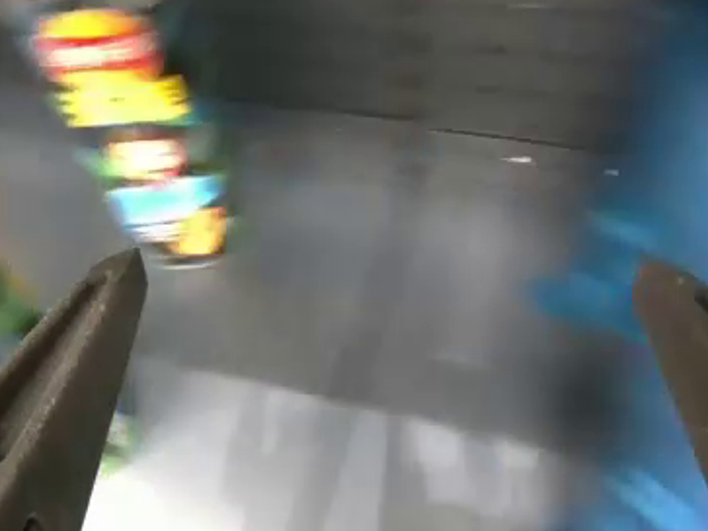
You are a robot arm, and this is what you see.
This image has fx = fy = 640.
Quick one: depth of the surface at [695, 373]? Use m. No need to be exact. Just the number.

0.10

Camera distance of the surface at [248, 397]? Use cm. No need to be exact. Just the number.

38

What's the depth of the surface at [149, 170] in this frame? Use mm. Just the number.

363

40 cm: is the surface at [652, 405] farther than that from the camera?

No

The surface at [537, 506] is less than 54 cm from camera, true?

Yes

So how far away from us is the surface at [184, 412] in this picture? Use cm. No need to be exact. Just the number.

37

